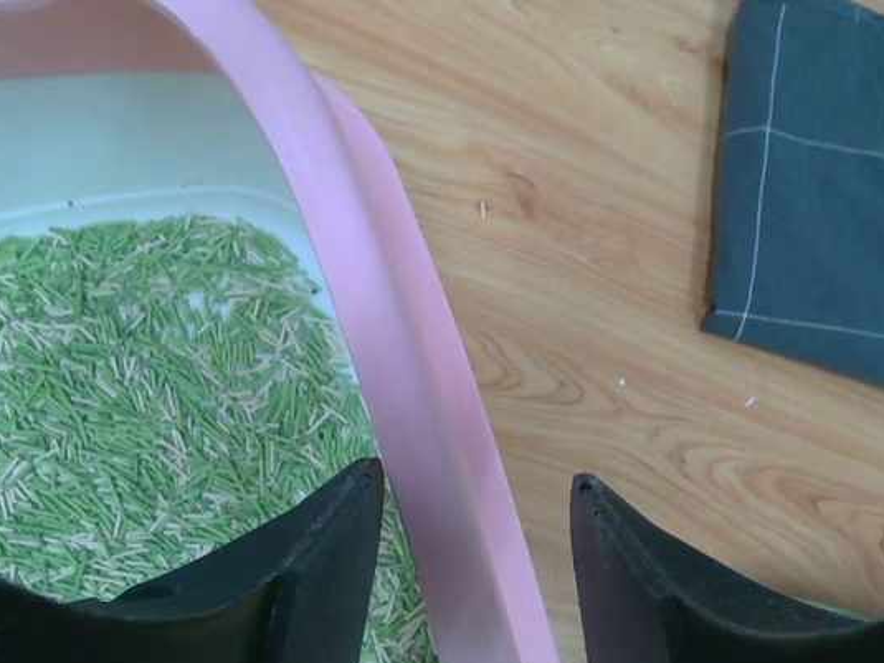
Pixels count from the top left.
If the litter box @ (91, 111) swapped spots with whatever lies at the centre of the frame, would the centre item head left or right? left
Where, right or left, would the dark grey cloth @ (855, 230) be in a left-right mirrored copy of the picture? left
